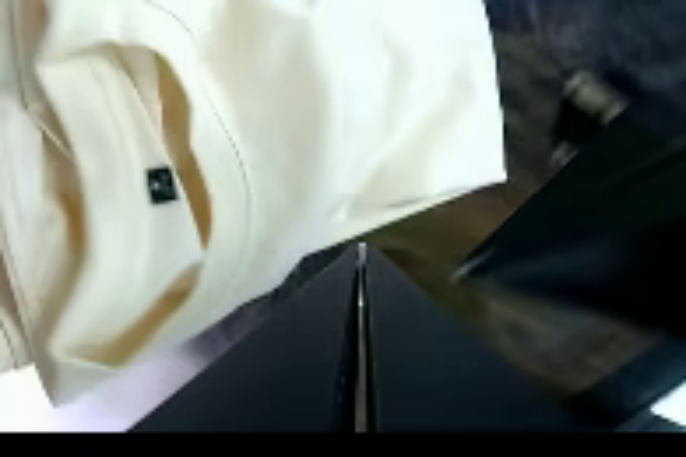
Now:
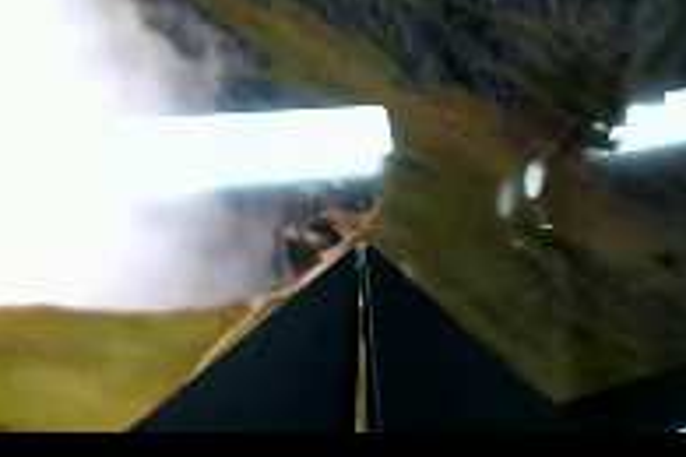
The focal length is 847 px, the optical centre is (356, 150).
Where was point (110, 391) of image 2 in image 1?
out of view
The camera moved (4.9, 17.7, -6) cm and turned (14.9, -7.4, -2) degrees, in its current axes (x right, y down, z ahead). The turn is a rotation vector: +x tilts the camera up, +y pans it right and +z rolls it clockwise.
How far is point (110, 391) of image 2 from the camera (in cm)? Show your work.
Same point in image 1: out of view, so can't triangulate
Depth ≈ 40.8 cm
